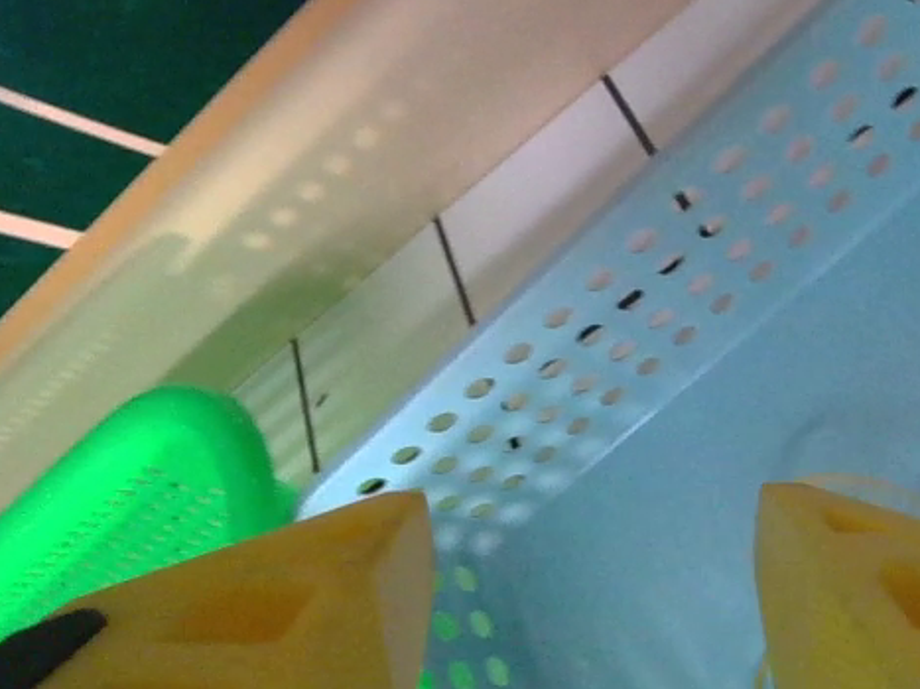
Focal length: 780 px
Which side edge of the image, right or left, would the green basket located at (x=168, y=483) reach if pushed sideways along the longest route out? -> right
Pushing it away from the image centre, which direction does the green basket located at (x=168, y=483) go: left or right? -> left
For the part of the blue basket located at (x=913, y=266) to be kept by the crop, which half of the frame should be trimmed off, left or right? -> left
